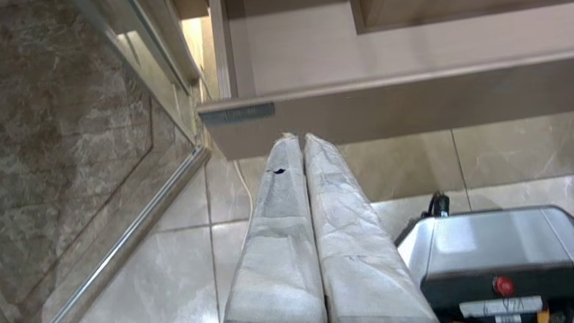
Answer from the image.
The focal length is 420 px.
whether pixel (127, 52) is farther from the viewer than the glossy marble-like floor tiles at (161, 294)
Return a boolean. false
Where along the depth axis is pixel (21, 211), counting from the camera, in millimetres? 892 mm
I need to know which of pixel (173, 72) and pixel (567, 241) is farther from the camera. pixel (173, 72)
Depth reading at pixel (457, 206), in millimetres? 930 mm
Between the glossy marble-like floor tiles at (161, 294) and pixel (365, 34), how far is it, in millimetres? 660 mm
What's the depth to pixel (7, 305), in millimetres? 838 mm
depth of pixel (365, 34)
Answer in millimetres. 769 mm
